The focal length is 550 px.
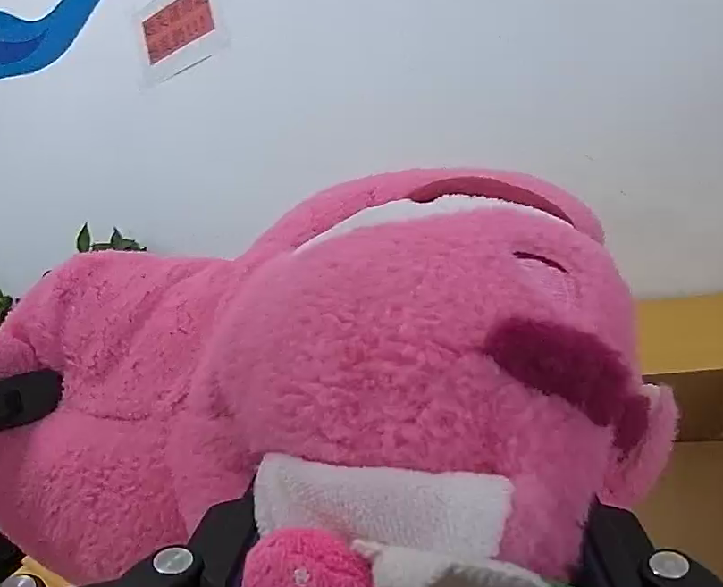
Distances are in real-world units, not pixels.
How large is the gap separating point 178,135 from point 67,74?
1.681 ft

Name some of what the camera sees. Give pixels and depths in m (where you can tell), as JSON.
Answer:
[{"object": "bear", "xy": [382, 351]}, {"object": "open cardboard box", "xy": [703, 414], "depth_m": 0.451}]

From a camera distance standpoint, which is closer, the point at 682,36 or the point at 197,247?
the point at 682,36

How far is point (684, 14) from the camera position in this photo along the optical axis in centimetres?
66.8

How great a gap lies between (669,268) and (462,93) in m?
0.462

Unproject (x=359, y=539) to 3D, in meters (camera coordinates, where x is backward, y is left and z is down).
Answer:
(-0.079, 0.001, 0.038)

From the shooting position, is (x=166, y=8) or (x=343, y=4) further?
(x=166, y=8)

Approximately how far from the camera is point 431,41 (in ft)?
2.879

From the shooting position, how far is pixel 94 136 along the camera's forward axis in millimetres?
1356

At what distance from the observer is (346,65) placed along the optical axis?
96.4 cm

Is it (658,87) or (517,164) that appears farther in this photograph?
(517,164)

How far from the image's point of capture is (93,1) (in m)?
1.207

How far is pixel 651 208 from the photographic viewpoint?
804mm

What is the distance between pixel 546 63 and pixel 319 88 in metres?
0.429

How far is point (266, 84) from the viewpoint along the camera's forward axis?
105.7 centimetres

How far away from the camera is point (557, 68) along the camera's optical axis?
31.45 inches

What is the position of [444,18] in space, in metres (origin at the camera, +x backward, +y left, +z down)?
(-0.852, -0.132, -0.471)

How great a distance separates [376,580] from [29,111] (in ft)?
6.173
